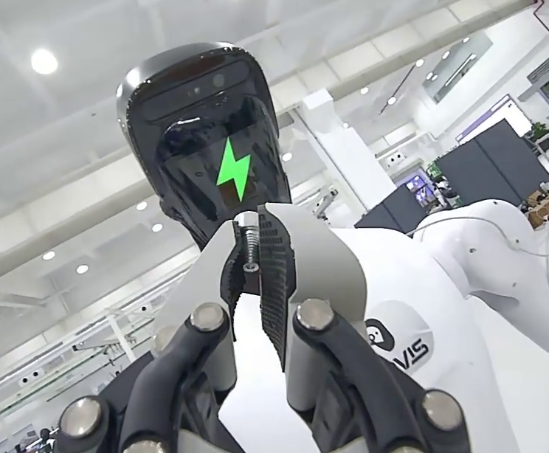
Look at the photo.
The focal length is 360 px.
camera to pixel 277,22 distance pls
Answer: 4.69 m
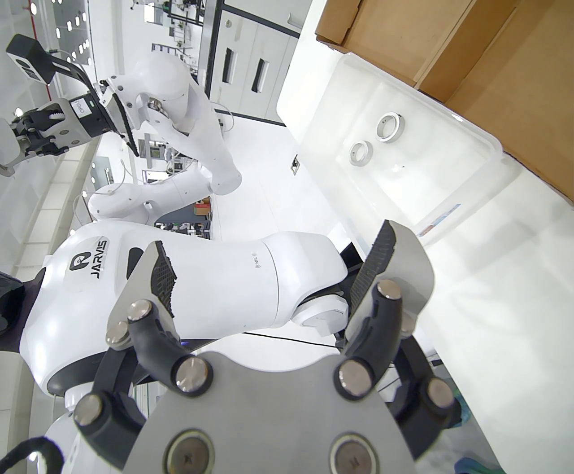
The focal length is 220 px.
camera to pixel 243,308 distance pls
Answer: 0.43 m
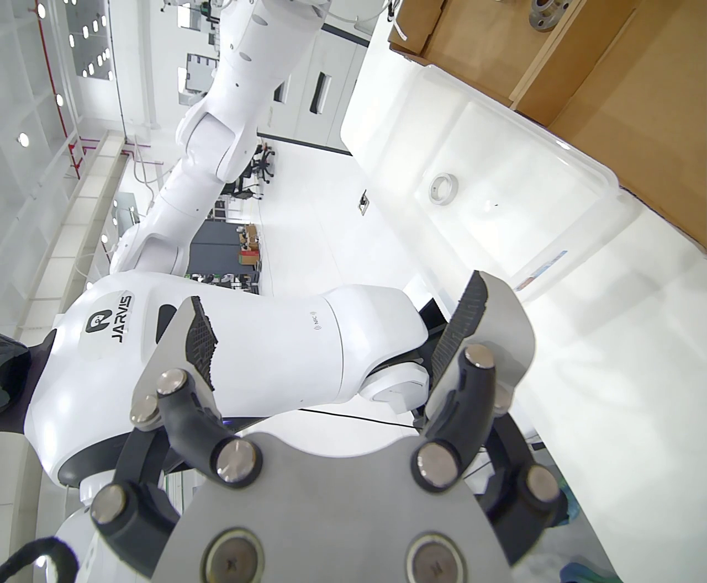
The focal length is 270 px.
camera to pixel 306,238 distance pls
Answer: 3.02 m
